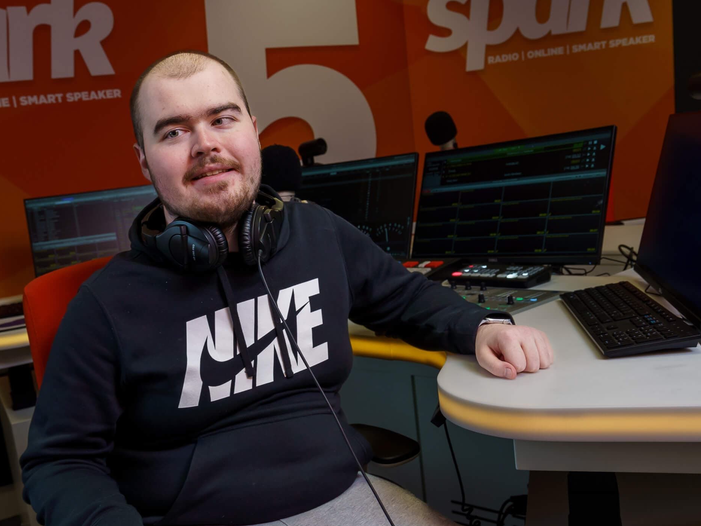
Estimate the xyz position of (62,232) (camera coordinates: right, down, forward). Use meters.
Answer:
(-1.01, -0.11, 2.47)

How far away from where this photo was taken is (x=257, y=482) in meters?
1.16

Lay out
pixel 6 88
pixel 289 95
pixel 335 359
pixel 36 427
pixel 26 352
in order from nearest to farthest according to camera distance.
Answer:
pixel 36 427
pixel 335 359
pixel 26 352
pixel 6 88
pixel 289 95

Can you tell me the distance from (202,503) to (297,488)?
16 cm

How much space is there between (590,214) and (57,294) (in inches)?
48.7

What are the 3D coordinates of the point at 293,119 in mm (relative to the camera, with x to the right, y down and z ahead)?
(-286, -703, 3585)

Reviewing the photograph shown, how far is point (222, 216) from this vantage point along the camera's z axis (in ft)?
4.10

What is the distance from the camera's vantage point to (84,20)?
9.59 ft

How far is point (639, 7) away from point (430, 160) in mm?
2442

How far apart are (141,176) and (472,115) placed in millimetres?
1847

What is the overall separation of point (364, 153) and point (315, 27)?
2.19 feet

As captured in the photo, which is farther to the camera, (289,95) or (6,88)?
(289,95)

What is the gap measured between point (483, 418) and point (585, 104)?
3.34m

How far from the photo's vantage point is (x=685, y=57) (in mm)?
4044

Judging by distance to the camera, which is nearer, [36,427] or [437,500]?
[36,427]

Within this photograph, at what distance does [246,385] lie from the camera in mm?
1212

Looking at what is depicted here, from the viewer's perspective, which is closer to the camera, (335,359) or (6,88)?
(335,359)

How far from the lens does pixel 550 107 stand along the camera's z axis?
4053mm

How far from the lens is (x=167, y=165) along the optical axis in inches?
49.0

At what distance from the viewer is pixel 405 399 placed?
2.03 meters

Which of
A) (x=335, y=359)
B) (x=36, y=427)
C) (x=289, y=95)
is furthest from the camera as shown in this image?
(x=289, y=95)

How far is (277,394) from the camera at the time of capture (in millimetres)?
1246

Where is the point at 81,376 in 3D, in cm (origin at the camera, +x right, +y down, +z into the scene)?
(-43, 18, 110)
